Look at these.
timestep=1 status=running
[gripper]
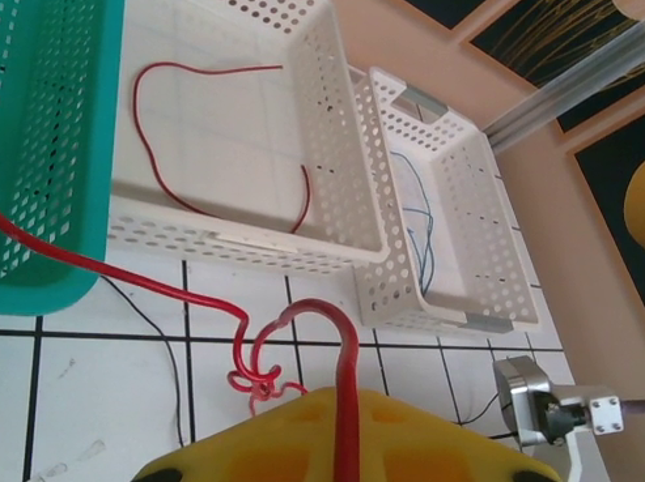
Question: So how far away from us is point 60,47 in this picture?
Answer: ~35.9 cm

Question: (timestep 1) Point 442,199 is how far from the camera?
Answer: ~70.5 cm

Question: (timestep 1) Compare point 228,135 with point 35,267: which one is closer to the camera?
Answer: point 35,267

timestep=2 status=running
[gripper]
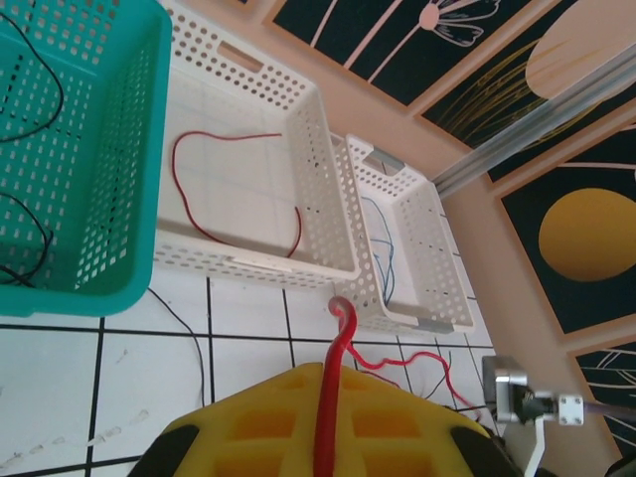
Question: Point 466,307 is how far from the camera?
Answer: ~59.2 cm

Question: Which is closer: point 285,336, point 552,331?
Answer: point 285,336

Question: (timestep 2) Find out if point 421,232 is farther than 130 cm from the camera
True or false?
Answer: false

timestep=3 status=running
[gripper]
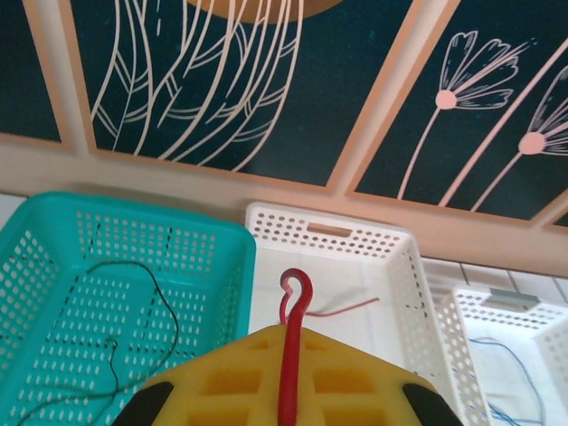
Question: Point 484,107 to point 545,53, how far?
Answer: ~7.3 cm

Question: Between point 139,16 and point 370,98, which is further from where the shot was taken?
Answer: point 370,98

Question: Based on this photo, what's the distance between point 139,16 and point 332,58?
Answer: ~19.2 cm

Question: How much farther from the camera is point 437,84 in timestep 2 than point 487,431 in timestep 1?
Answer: 14.0 cm

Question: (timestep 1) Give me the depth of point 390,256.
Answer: ~48.6 cm

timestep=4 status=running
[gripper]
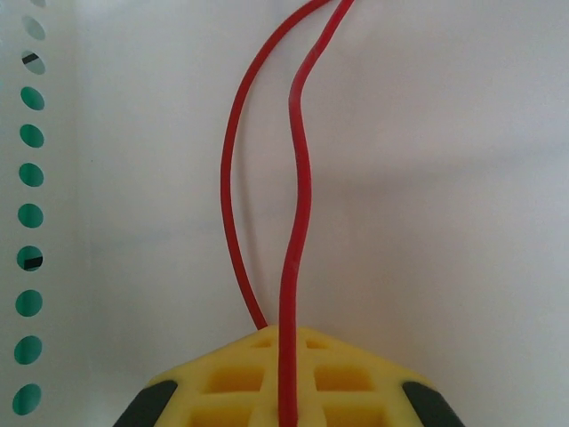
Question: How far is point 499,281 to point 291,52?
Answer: ~9.1 cm

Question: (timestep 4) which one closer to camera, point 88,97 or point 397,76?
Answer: point 397,76

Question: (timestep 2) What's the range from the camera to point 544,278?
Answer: ~77.3 cm

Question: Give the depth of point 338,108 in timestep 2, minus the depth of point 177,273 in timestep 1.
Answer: 30.4 cm

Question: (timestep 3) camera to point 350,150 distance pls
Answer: ~46.3 cm

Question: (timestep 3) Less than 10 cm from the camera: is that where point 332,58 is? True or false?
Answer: false

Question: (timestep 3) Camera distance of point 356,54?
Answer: ~36.8 cm

